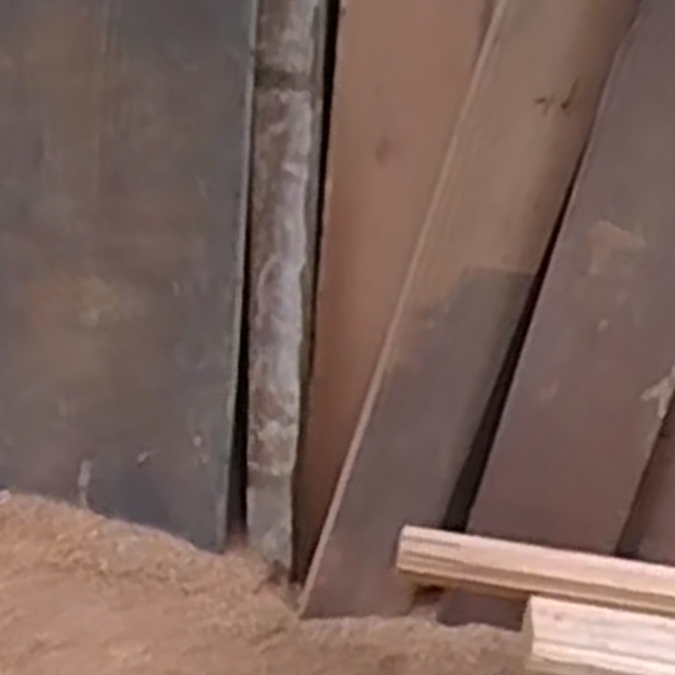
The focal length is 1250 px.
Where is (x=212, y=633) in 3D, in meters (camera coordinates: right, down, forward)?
(-0.120, 0.285, 1.210)

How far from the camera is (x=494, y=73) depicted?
99.9 cm

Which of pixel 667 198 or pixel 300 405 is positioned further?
pixel 300 405

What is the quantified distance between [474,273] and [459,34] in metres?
0.20

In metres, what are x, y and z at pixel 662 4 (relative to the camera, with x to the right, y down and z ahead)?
(0.247, -0.253, 0.944)

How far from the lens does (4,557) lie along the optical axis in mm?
1262

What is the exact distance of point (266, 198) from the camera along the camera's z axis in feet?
3.59

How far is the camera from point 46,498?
4.156 feet

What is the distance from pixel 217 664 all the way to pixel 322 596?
0.12 meters

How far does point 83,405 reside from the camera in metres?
1.23

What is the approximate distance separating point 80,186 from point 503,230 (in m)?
0.38

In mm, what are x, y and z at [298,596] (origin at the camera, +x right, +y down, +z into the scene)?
(-38, 251, 1218)

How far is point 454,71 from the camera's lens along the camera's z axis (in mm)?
1018

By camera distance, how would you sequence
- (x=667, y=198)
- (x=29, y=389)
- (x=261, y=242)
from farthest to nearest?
1. (x=29, y=389)
2. (x=261, y=242)
3. (x=667, y=198)

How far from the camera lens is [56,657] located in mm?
1206

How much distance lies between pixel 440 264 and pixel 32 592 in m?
0.53

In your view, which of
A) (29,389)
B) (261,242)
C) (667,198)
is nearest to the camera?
(667,198)

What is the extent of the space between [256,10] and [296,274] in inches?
9.44

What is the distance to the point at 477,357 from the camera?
3.662 feet

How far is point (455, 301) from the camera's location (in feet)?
3.58

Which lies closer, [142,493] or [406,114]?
[406,114]

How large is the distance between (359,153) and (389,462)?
289 mm
